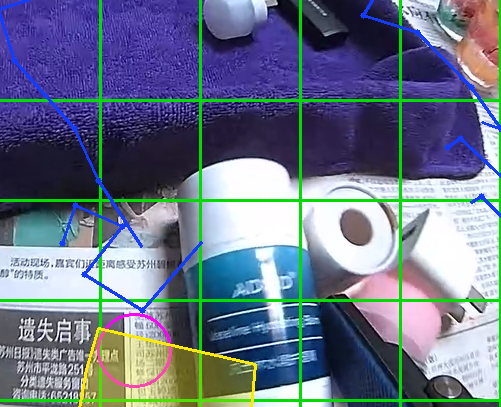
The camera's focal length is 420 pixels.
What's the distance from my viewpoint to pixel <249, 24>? About 17.3 centimeters
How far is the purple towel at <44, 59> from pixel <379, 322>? About 15.8 centimeters
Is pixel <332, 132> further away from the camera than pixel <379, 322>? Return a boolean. True
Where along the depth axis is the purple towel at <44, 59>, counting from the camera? About 14.9 centimeters
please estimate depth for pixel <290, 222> About 11.2 centimeters
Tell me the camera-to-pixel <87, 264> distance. About 12.1 centimeters
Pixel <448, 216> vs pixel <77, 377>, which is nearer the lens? Pixel <77, 377>
